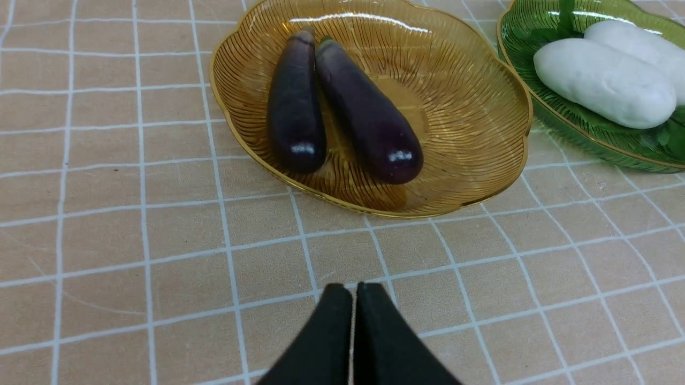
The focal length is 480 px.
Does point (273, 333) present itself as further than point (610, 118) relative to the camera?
No

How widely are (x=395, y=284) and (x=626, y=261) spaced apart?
0.584 feet

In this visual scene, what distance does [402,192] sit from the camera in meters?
0.36

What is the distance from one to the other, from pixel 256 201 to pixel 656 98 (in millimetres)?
351

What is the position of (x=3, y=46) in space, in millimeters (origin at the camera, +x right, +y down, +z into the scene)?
(-267, -120, 378)

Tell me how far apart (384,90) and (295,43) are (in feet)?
0.28

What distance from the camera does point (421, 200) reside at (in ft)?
1.17

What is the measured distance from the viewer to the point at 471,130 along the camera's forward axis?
409mm

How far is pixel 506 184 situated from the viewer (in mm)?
335

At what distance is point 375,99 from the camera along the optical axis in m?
0.35

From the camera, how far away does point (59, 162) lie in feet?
1.07

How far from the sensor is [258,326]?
28.6 centimetres

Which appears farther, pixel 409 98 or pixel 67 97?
pixel 409 98

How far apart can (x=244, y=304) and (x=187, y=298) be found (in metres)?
0.03

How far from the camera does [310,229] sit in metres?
0.33

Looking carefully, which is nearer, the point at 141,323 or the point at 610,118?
the point at 141,323

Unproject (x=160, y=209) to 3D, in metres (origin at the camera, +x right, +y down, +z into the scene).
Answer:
(-0.120, 0.007, 0.315)
